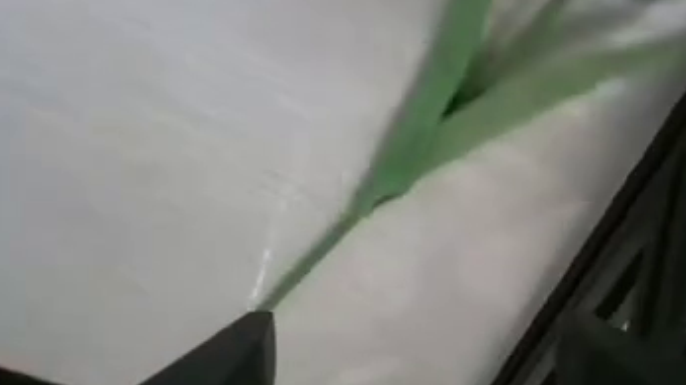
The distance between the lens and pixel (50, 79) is 0.248 meters.
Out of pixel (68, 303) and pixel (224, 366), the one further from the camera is pixel (68, 303).
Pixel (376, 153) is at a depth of 0.242 meters.
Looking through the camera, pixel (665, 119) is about 0.215 meters away.
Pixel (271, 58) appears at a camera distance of 0.229 meters.
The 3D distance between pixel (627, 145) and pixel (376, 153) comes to 0.089 meters.
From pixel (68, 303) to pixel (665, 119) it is 0.270 meters.
